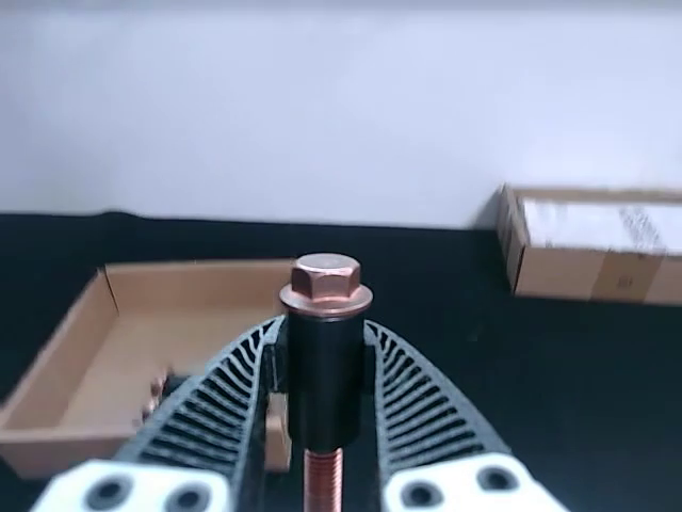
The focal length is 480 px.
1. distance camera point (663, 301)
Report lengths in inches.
15.4 in.
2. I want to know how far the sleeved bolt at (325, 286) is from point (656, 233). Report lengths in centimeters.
38.0 cm.
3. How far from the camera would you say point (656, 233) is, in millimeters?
398 mm.
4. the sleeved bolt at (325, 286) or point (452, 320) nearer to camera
The sleeved bolt at (325, 286).
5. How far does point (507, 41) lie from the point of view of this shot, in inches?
15.8 in.
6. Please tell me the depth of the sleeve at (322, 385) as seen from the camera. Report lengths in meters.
0.121 m.
